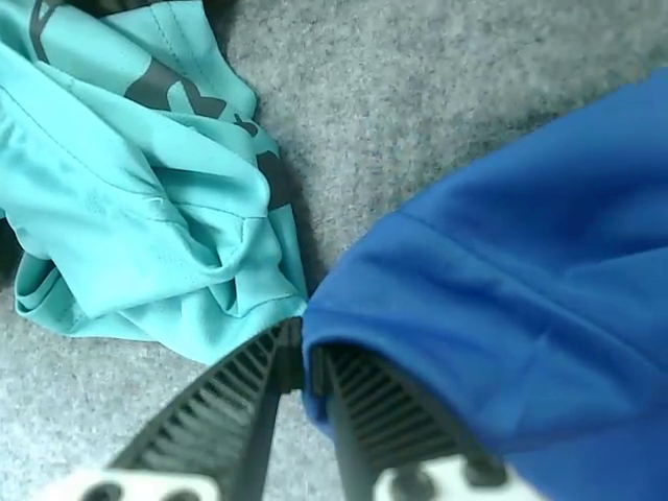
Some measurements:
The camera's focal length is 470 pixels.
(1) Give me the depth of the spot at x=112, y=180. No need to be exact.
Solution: 15 cm from the camera.
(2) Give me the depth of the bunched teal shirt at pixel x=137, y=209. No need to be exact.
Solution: 15 cm from the camera.
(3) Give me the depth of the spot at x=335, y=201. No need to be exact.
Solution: 18 cm from the camera.
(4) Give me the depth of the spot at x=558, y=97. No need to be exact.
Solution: 16 cm from the camera.
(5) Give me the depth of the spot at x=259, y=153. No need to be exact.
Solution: 17 cm from the camera.
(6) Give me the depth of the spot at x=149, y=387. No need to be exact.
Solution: 21 cm from the camera.
